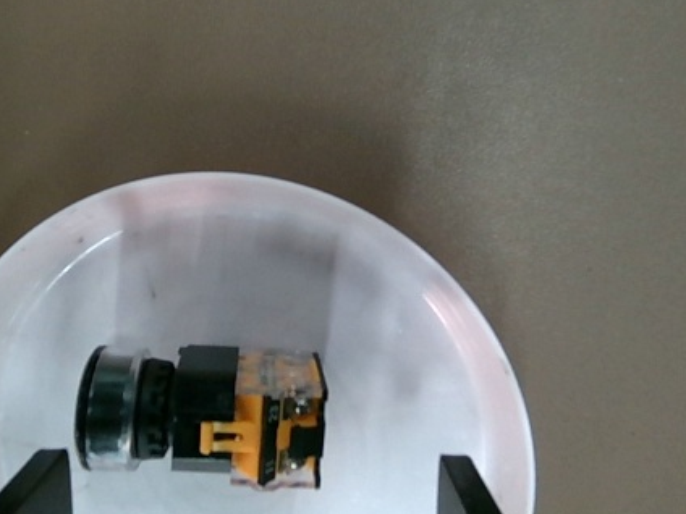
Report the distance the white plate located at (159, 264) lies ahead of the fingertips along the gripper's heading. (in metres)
The white plate located at (159, 264) is 0.036 m ahead.
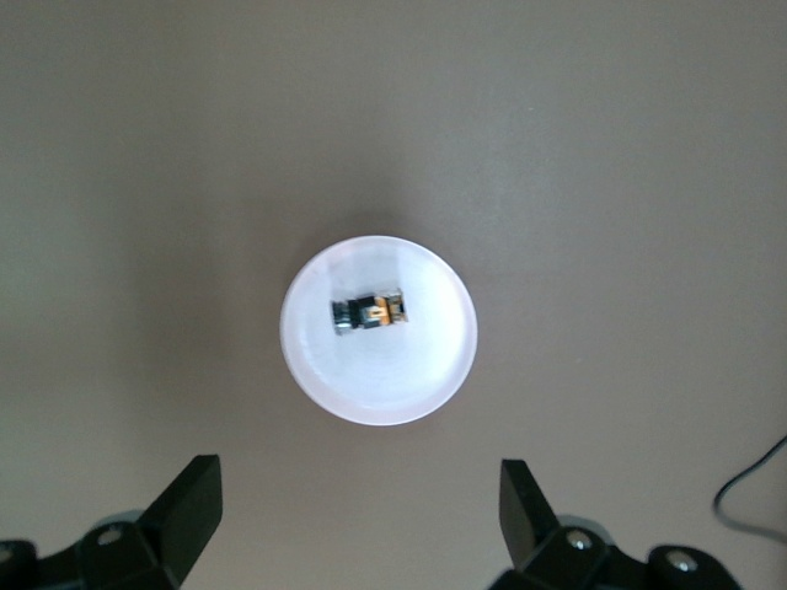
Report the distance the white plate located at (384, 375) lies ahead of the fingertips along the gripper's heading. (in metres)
The white plate located at (384, 375) is 0.304 m ahead.
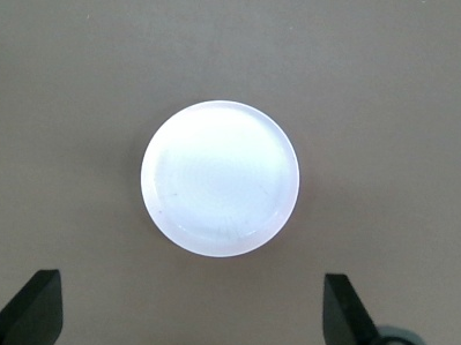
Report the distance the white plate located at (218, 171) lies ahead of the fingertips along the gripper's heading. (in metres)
The white plate located at (218, 171) is 0.368 m ahead.
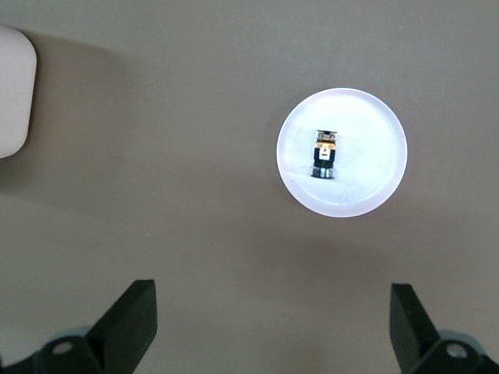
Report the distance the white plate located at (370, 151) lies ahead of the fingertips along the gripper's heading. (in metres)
The white plate located at (370, 151) is 0.418 m ahead.
